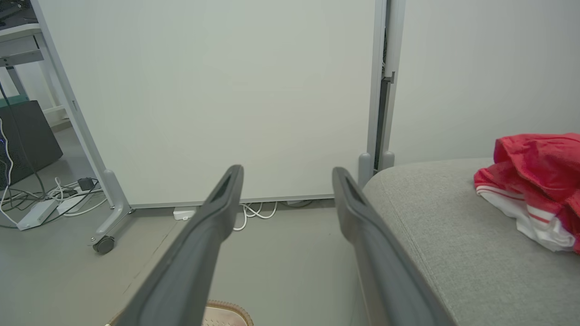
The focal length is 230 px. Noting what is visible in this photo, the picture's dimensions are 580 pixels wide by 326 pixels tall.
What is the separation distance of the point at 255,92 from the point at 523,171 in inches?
24.90

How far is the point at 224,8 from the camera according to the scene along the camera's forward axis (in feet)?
1.968

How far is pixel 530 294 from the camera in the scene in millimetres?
200

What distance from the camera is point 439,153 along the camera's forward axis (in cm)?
77.1

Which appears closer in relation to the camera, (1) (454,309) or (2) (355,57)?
(1) (454,309)

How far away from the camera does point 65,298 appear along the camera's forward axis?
2.091 ft

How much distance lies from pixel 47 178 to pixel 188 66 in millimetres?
1671

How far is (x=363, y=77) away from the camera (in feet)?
2.201

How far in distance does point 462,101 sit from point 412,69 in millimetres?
200

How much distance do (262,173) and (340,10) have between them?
1.837ft

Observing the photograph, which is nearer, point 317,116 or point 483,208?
point 483,208

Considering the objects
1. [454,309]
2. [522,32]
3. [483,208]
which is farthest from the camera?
[522,32]

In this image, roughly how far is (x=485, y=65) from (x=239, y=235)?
37.45 inches

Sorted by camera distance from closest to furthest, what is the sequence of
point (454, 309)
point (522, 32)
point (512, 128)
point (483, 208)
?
1. point (454, 309)
2. point (483, 208)
3. point (522, 32)
4. point (512, 128)

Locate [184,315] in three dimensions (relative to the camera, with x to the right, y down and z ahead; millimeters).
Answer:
(-26, 38, 55)

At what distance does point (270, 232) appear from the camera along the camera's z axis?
0.822 metres

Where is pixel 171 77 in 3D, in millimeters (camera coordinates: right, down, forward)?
(-366, -263, 686)

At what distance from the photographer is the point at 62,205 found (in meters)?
1.082

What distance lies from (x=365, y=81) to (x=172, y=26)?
578 mm

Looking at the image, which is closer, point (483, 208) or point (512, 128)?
point (483, 208)

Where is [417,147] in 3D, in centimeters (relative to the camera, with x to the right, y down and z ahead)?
(43.4, -5.4, 76.4)

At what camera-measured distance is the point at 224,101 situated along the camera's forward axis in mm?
716

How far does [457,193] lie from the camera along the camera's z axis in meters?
0.350
